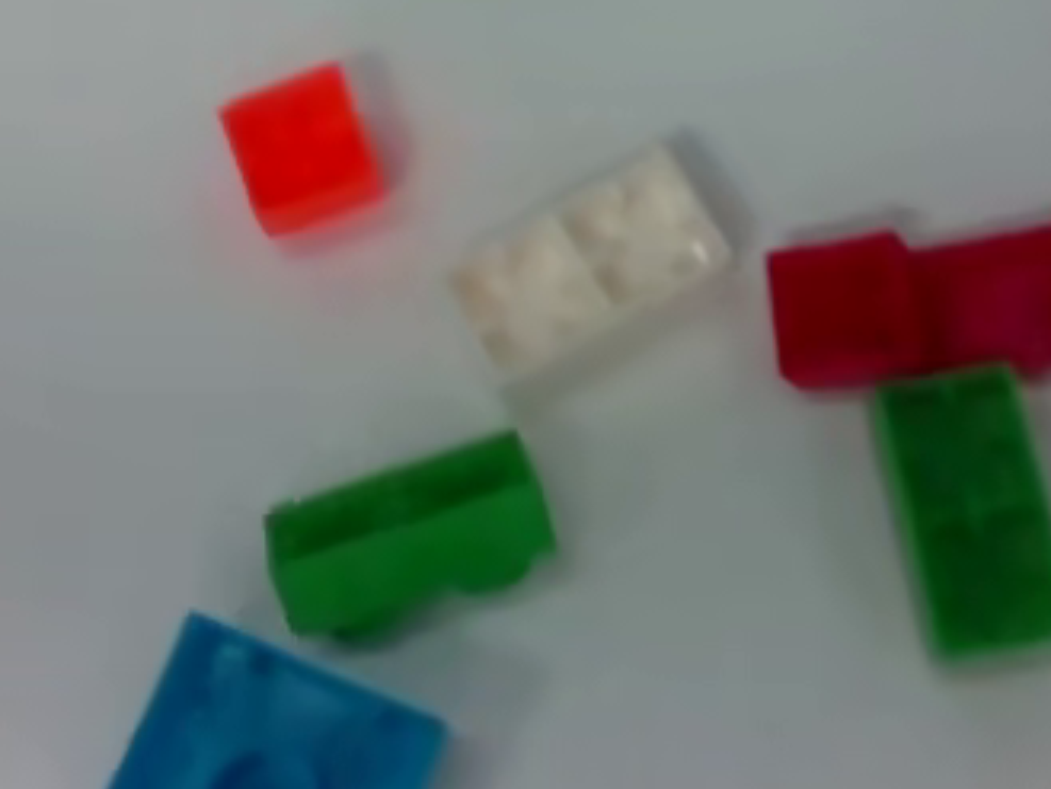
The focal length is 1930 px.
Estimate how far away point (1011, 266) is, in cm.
23.2
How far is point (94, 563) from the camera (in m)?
0.235
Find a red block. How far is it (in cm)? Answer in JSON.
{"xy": [295, 132], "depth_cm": 23.8}
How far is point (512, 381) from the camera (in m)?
0.240
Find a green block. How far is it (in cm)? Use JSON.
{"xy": [963, 474], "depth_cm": 22.6}
